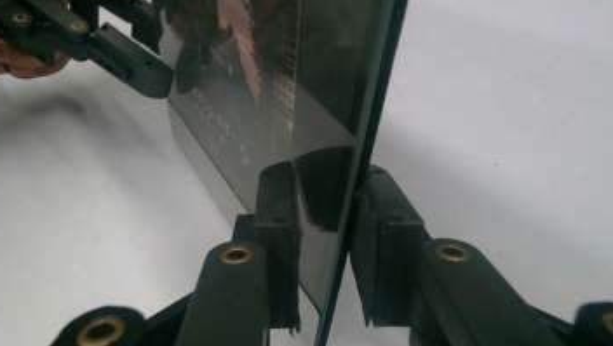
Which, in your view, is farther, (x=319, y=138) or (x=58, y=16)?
(x=58, y=16)

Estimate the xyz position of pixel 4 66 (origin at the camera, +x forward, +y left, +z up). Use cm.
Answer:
(21.8, 18.3, 6.4)

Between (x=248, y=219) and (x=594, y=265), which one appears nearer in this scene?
(x=248, y=219)

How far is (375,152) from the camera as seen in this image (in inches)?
7.99

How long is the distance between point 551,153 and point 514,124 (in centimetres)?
2.5

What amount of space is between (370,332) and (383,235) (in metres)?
0.085

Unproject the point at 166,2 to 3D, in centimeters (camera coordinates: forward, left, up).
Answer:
(16.9, 6.4, 7.8)

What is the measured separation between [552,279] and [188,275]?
14.7 cm

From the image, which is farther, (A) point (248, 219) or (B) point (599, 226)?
(B) point (599, 226)

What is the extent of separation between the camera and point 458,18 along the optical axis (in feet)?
0.927

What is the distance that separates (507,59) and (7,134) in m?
0.343

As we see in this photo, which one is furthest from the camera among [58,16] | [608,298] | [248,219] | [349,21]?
[58,16]

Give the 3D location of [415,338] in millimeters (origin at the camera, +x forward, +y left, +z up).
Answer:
(72, -20, -31)

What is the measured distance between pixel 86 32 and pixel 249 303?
0.174 m

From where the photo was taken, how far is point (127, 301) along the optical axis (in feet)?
0.532

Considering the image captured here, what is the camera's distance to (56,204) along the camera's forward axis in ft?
0.680

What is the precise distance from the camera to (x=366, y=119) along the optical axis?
0.224 ft

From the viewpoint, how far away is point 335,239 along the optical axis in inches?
3.42

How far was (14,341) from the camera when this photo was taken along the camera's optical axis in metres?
0.156

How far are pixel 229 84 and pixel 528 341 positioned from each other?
10.5 cm

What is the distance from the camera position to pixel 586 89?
21.5cm

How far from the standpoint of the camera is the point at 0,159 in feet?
0.788

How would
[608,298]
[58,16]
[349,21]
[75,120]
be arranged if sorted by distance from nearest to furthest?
[349,21]
[608,298]
[58,16]
[75,120]
